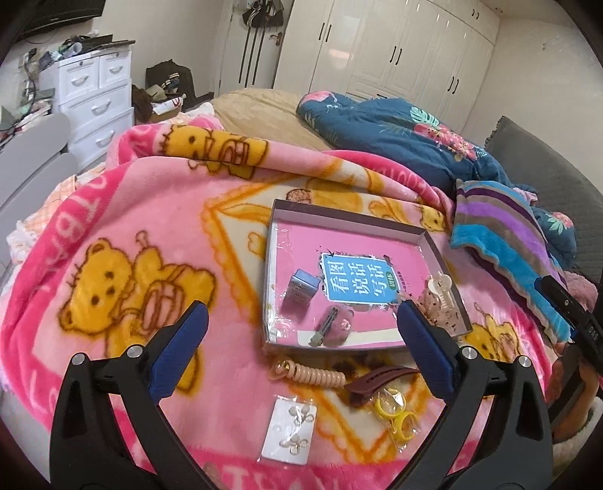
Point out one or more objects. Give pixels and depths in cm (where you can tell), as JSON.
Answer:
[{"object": "shallow pink box", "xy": [351, 221], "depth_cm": 39.9}, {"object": "coiled peach hair tie", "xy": [313, 375]}, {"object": "earring card", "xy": [290, 430], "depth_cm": 15.8}, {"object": "brown clip", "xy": [377, 377], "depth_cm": 21.4}, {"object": "blue little case", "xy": [300, 290], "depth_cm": 25.4}, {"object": "bag", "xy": [396, 411], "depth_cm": 18.7}]

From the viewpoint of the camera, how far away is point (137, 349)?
6.3cm

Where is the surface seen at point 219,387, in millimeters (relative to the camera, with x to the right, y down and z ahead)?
(-79, 143, 184)

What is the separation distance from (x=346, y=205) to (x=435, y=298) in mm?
257

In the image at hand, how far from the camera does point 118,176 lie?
26.6 centimetres

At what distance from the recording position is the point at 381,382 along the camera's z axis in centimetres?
20.0

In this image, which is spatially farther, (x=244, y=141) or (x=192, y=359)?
(x=244, y=141)

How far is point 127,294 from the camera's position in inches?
8.63

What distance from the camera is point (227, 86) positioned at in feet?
8.73

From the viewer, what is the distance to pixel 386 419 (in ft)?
0.60

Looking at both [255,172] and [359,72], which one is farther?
[359,72]

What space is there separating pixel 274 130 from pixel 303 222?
0.50 m

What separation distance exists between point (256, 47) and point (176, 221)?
3.18 meters

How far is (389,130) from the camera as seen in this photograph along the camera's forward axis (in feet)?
1.97

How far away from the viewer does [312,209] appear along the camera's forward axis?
1.242 feet

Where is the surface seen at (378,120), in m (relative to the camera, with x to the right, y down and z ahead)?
(0.241, -0.373, 0.627)

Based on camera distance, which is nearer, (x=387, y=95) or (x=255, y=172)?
(x=255, y=172)

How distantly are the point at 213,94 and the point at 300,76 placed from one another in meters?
1.43
